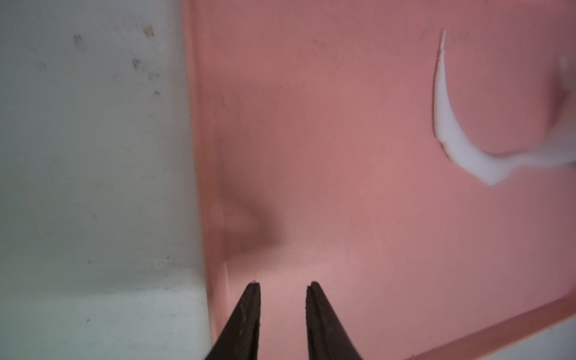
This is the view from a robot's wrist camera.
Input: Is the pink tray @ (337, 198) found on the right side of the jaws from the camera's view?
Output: Yes.
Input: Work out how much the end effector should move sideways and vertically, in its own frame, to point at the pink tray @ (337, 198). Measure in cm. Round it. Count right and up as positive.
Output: [3, 2]
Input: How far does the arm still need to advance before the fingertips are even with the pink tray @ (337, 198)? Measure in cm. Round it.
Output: 4
